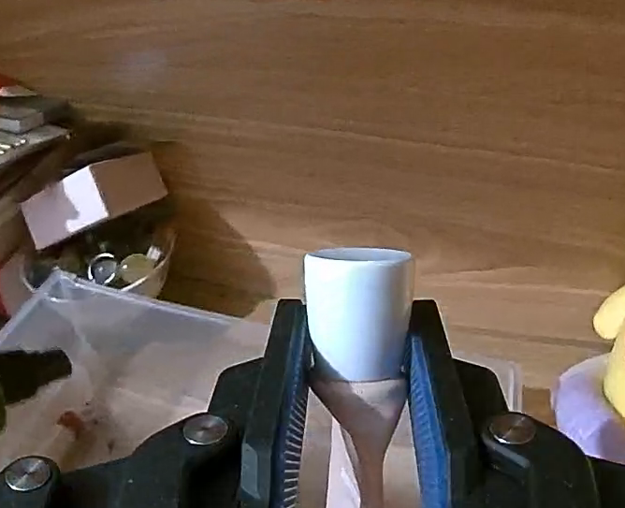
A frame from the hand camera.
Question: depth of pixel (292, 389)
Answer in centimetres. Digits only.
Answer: 9.8

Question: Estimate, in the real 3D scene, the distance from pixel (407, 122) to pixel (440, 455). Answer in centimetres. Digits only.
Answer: 25.9

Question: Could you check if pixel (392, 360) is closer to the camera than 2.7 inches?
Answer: no

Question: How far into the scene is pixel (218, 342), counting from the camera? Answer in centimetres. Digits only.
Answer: 29.8

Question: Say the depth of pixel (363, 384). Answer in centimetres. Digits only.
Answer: 10.7

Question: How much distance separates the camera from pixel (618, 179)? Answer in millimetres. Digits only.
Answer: 287

